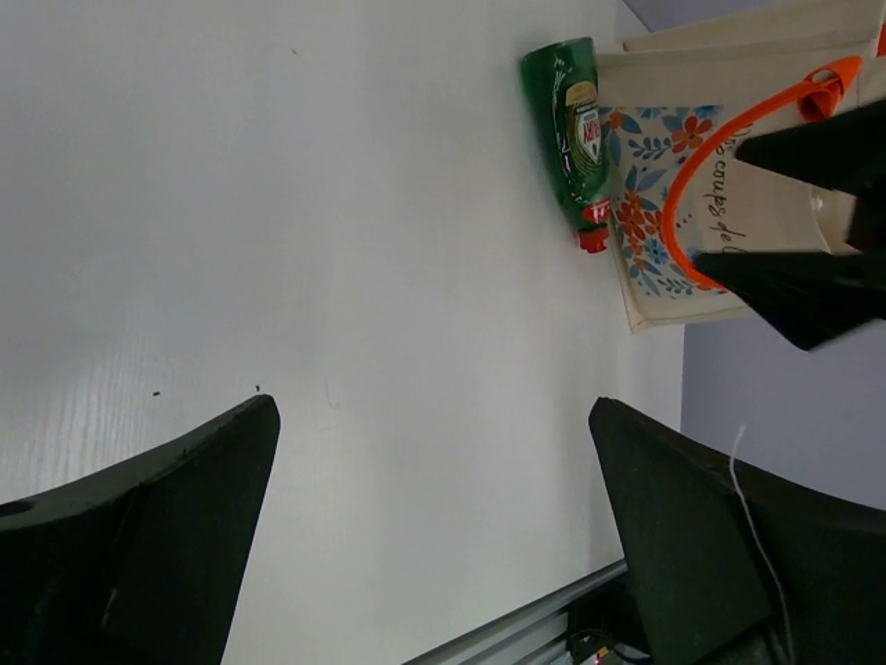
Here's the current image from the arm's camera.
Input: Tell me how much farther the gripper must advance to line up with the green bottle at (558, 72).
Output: 41.7 centimetres
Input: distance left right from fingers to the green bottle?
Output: Right 10.2 centimetres
